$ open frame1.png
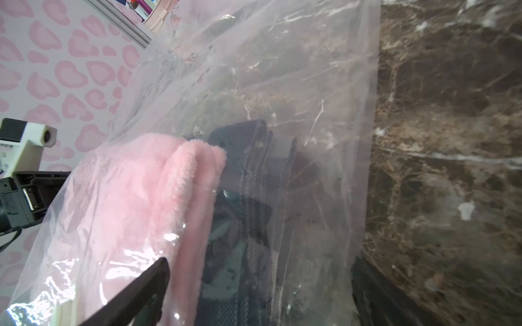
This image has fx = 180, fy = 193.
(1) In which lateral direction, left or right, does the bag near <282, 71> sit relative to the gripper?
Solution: right
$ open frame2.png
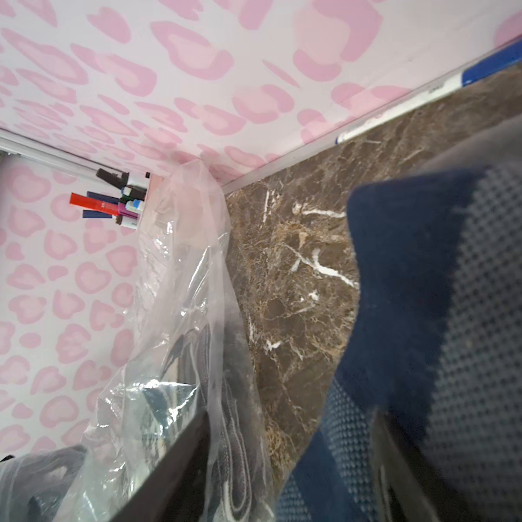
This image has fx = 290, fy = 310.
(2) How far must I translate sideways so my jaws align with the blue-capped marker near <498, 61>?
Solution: 10.8cm right
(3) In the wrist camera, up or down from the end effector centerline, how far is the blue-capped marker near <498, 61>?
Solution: 10.7cm up
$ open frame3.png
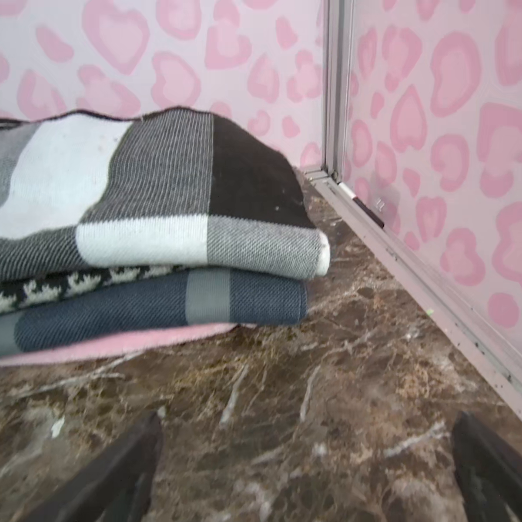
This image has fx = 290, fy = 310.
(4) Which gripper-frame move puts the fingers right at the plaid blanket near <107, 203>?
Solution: 13.5cm left, then 3.3cm up, then 12.9cm forward
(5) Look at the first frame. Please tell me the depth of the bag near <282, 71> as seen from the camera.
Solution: about 26.6cm
